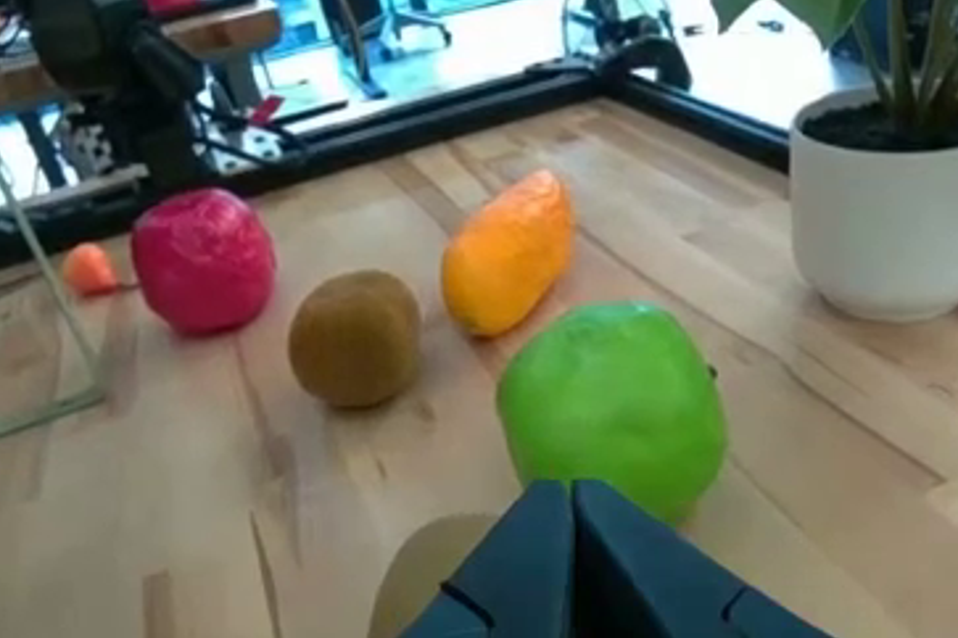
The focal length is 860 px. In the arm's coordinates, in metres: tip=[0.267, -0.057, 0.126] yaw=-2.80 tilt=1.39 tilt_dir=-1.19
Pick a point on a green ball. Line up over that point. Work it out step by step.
Green ball: pixel (608, 409)
Going straight down, the gripper lands: below the picture
Gap right in the picture: about 0.006 m
Gap up in the picture: about 0.136 m
Picture right, in the arm's axes = (cos(yaw), sin(yaw)) = (cos(-2.80), sin(-2.80)) = (-0.942, -0.335)
Picture up, in the arm's axes = (-sin(yaw), cos(yaw)) = (0.335, -0.942)
Move = gap right * picture right + gap up * picture up = 0.006 * (-0.942, -0.335) + 0.136 * (0.335, -0.942) = (0.040, -0.130) m
Goal = tip + move = (0.267, -0.057) + (0.040, -0.130) = (0.307, -0.187) m
Length of the move = sqrt(0.040^2 + (-0.130)^2) = 0.136 m
Lined up before the move (within 0.02 m)? 0.136 >= 0.02, so no
